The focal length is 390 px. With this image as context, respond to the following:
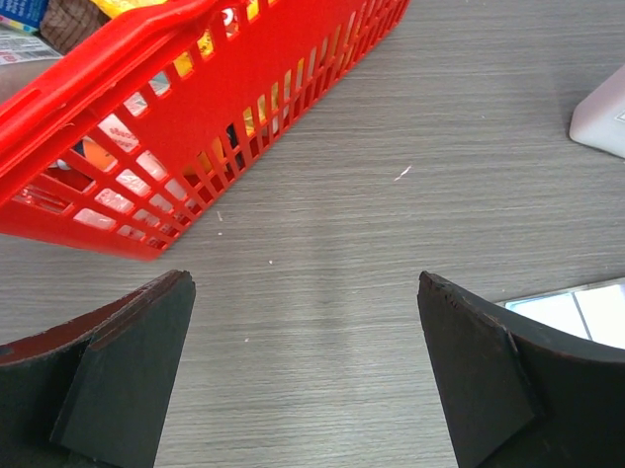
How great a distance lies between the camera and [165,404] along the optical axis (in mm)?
121

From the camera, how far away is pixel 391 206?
0.379m

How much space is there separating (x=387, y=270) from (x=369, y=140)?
136 mm

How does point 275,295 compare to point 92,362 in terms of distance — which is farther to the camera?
point 275,295

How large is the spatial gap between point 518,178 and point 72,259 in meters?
0.440

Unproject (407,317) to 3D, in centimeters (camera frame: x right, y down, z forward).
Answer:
(8.6, 7.5, 35.0)

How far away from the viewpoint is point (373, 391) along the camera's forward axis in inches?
13.02

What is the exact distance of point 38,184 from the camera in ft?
0.534

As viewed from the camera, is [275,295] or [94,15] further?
[275,295]

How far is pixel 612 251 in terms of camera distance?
37.2 centimetres

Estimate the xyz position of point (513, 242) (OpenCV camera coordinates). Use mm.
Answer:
(194, 8, 372)

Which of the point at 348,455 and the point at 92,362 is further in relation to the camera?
the point at 348,455

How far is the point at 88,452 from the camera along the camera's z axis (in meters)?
0.080

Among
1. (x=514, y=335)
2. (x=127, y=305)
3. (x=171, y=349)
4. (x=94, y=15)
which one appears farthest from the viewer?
(x=94, y=15)

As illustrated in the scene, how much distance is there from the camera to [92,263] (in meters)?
0.354

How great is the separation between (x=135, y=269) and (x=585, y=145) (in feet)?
1.538

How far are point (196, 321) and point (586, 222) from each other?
0.387m

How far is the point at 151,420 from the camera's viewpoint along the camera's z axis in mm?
111

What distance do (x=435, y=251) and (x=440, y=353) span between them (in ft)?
0.834

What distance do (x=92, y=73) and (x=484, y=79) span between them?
410mm

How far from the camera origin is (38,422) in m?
0.065

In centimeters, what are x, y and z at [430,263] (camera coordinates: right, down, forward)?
(11.1, 2.7, 36.4)

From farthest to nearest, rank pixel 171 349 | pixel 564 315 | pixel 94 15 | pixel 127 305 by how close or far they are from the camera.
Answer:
pixel 564 315, pixel 94 15, pixel 171 349, pixel 127 305
